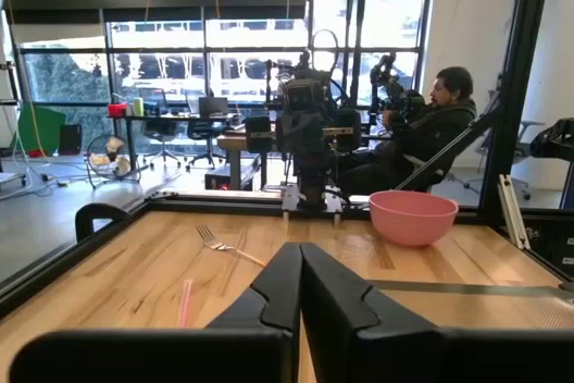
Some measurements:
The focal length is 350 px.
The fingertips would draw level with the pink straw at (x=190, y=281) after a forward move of 13 inches.
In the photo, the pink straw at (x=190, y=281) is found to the left of the gripper.
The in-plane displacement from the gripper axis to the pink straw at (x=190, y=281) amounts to 5 inches to the left and 9 inches down.
